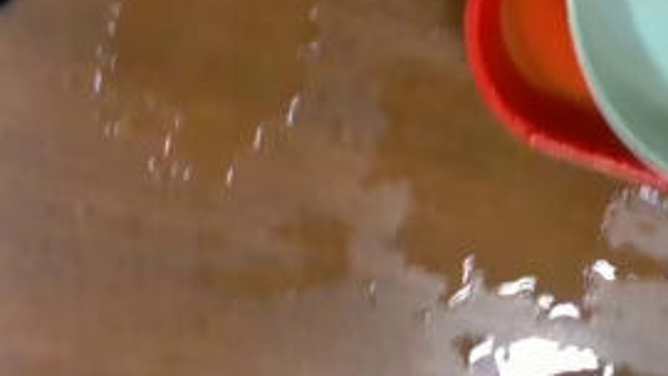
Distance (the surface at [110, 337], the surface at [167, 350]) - 0.02 metres
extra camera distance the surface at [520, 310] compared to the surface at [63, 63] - 0.05 metres
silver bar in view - False
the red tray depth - 0.25 metres
